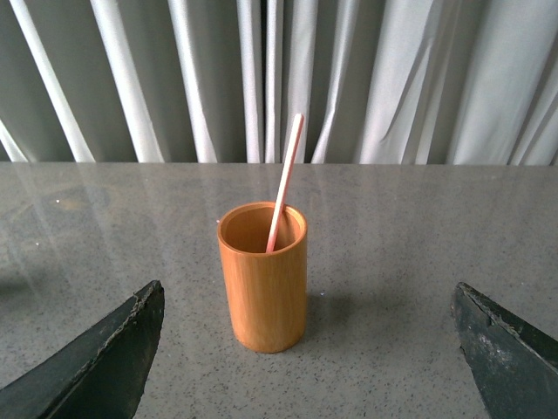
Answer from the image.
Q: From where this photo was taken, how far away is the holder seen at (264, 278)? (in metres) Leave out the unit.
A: 0.289
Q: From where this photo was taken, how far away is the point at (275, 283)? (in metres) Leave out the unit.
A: 0.294
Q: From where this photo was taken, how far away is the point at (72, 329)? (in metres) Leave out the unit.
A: 0.376
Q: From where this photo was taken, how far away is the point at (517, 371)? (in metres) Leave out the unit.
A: 0.075
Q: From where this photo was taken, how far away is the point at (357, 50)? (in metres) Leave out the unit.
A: 0.590
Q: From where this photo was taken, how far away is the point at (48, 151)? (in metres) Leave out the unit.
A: 0.753
